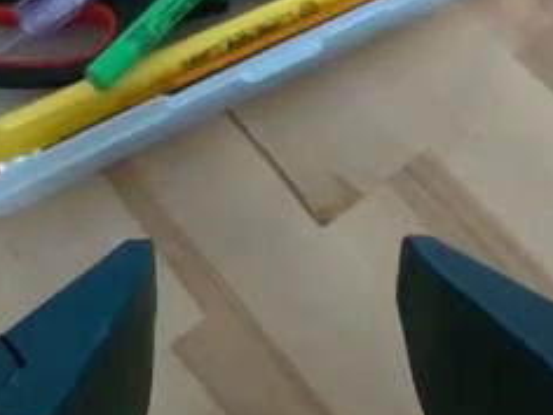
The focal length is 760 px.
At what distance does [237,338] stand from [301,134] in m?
0.07

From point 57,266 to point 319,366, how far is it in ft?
0.27

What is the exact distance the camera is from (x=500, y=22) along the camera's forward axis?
10.18 inches

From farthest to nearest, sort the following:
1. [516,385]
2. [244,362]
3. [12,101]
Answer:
[12,101] > [244,362] > [516,385]

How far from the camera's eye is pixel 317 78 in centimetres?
25.2

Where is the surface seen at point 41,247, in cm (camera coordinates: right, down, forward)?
(-7.3, 1.2, 23.2)

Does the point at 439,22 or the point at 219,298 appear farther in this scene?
the point at 439,22

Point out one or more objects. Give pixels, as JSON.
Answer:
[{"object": "yellow pencil", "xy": [176, 71]}]

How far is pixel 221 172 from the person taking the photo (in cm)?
24.0

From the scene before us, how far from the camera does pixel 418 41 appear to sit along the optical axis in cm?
25.6

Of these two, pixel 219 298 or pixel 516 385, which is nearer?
pixel 516 385

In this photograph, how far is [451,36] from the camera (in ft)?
0.84

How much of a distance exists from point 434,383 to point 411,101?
0.535 feet

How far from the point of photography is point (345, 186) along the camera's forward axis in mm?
239

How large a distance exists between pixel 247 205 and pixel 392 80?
64 millimetres

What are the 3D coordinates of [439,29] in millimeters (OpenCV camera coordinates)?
(54, -60, 258)

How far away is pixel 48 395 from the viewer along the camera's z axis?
6.3 cm

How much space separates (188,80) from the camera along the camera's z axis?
24.2 cm
